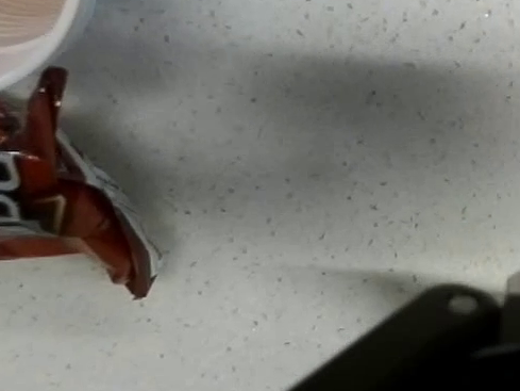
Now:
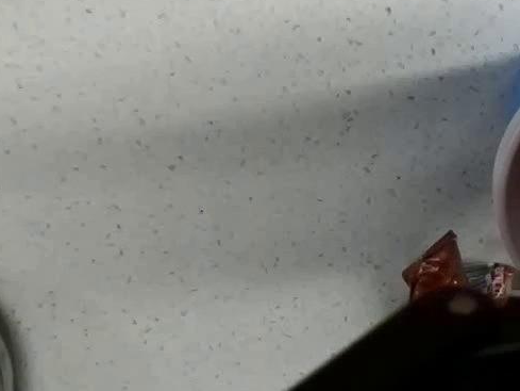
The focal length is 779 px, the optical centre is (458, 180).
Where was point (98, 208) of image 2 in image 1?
out of view
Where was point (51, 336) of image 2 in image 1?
out of view
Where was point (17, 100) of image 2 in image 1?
out of view
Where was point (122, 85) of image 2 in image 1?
out of view
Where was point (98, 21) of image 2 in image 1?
out of view
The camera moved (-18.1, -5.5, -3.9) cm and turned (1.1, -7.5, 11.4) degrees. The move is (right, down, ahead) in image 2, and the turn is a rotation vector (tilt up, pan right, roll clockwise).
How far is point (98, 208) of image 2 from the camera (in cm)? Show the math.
Same point in image 1: out of view, so can't triangulate
Depth: about 39.3 cm
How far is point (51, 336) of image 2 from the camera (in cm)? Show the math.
Same point in image 1: out of view, so can't triangulate
Depth: about 41.6 cm
